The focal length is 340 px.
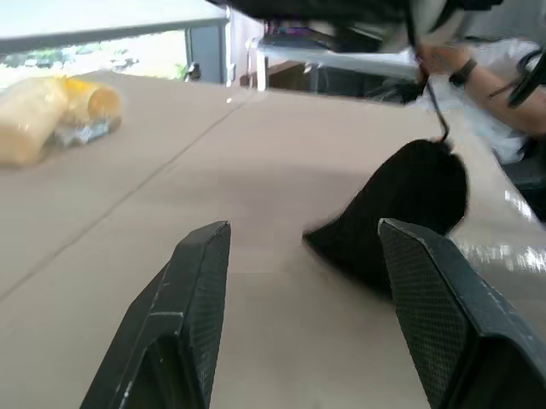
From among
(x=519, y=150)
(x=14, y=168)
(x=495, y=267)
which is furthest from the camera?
(x=519, y=150)

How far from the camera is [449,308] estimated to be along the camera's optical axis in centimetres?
6.4

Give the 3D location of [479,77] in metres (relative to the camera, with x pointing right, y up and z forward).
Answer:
(0.520, 0.326, 0.838)

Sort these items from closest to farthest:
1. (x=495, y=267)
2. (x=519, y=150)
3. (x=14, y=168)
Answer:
(x=495, y=267)
(x=14, y=168)
(x=519, y=150)

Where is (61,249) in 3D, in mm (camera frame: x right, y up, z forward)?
(-146, -30, 229)

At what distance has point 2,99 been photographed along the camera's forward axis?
0.349 meters

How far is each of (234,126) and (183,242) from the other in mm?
386

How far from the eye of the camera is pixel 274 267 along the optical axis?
0.716 feet

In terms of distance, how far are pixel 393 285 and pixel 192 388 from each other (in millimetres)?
60

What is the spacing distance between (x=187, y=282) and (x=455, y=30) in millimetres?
229

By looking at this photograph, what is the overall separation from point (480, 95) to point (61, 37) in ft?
3.446

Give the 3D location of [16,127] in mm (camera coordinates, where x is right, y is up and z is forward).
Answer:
(-259, 80, 333)

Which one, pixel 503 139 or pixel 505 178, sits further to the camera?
pixel 503 139

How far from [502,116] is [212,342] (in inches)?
38.63

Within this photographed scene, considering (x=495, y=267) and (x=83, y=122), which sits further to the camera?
(x=83, y=122)

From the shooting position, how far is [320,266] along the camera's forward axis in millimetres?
220

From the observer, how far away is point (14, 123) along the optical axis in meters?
0.334

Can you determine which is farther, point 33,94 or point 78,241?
point 33,94

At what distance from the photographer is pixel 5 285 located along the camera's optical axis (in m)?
0.201

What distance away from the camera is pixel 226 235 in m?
0.097

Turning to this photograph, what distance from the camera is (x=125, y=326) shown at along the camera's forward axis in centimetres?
6.1

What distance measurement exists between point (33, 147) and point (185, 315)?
0.372 metres

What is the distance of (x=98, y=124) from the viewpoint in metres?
0.414
